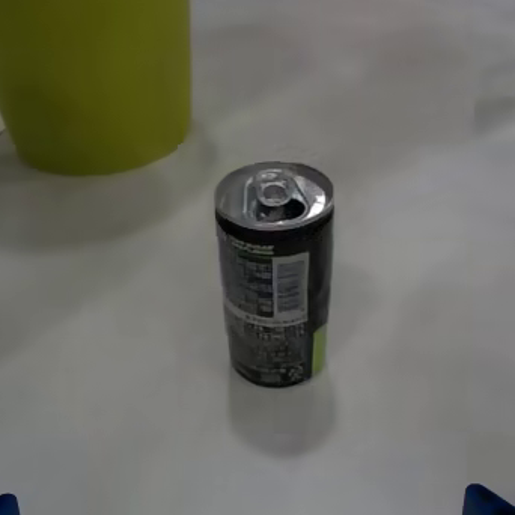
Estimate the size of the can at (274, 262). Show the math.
Real span ~ 11.0 cm
Edges: (274, 163), (274, 386)
Span in pixels = 386 - 163 = 223 px
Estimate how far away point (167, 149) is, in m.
0.49
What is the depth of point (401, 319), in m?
0.34
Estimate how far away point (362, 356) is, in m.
0.32
